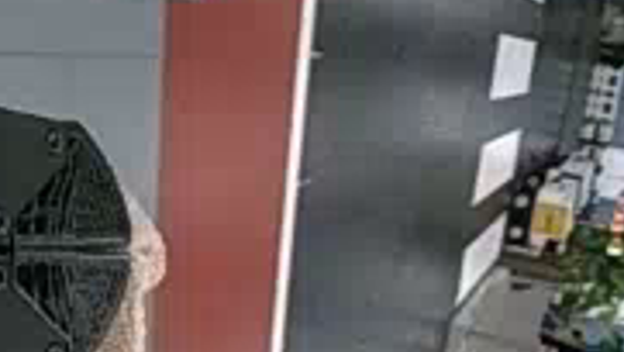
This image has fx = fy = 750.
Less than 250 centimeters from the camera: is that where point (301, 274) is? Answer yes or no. no
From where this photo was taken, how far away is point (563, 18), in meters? approximately 9.450 meters
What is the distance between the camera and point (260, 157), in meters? approximately 2.773 meters
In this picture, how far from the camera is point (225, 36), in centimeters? approximately 243.5 centimeters
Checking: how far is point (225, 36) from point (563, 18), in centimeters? approximately 798.0 centimeters
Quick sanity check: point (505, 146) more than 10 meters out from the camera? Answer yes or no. no
